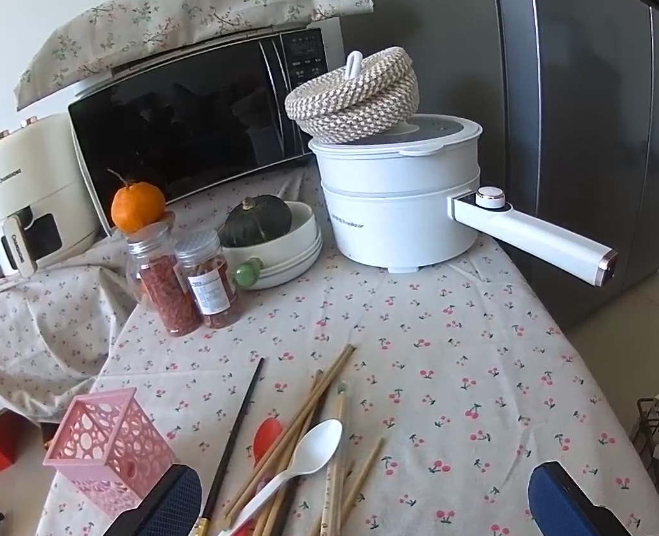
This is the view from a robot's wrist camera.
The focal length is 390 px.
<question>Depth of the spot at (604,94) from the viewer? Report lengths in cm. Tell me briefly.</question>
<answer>Relative to the camera, the spot at (604,94) sits at a depth of 51.9 cm.</answer>
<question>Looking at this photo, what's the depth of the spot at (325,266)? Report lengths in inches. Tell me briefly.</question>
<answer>In this image, the depth of the spot at (325,266) is roughly 23.0 in.</answer>
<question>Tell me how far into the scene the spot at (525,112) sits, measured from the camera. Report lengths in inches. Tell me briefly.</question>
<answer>Along the camera's viewing axis, the spot at (525,112) is 20.0 in out.</answer>
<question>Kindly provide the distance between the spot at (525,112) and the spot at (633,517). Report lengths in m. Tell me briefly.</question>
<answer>As the crow flies, the spot at (525,112) to the spot at (633,517) is 0.536 m.</answer>
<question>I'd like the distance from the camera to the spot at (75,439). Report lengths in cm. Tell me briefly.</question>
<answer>Along the camera's viewing axis, the spot at (75,439) is 26.6 cm out.</answer>
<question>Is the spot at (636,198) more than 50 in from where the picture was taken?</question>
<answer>no</answer>
